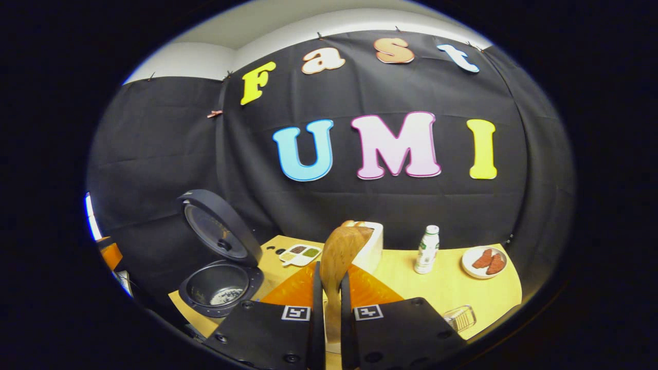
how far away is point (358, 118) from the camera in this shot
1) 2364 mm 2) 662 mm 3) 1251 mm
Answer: 2) 662 mm
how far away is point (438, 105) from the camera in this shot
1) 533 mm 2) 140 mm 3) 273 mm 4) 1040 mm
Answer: 1) 533 mm
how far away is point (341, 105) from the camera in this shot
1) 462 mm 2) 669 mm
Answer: 2) 669 mm
